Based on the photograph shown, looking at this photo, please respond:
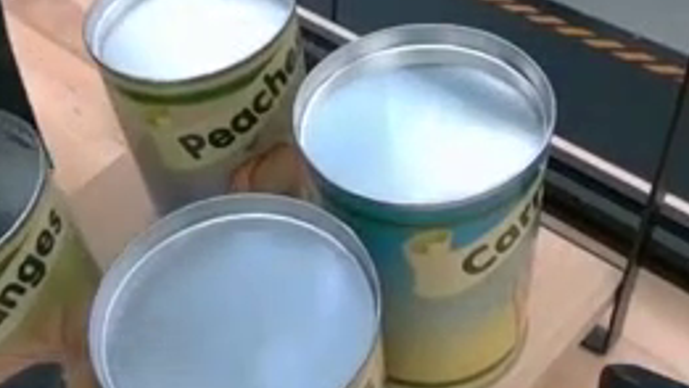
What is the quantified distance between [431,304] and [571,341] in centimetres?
8.1

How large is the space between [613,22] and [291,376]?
1753 mm

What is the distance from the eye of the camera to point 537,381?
0.288m

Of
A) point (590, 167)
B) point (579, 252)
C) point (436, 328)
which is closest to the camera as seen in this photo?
point (436, 328)

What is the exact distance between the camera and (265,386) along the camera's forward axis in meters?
0.184

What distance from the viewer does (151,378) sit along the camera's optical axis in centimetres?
18.6

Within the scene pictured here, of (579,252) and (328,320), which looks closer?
(328,320)

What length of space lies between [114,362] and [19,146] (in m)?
0.079

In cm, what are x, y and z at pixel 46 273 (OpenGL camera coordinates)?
(-8.4, -2.2, -23.3)

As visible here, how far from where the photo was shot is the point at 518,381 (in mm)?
286

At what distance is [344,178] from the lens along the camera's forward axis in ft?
0.713

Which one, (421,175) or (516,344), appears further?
(516,344)

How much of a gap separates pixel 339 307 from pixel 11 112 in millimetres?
133

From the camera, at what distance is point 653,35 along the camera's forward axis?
1.763 m

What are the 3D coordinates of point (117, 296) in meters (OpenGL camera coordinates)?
(-0.055, -0.025, -0.201)

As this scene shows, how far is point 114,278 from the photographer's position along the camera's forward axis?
20.2cm

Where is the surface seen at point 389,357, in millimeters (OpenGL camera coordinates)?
(13, -51, -267)

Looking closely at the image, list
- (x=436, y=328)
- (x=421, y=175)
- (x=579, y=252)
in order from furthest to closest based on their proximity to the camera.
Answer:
(x=579, y=252) → (x=436, y=328) → (x=421, y=175)

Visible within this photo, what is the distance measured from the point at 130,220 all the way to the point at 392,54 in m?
0.147

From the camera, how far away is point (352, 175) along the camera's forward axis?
0.218 metres

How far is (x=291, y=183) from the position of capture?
30.3 centimetres

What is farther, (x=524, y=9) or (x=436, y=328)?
(x=524, y=9)

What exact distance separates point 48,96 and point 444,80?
0.999 feet
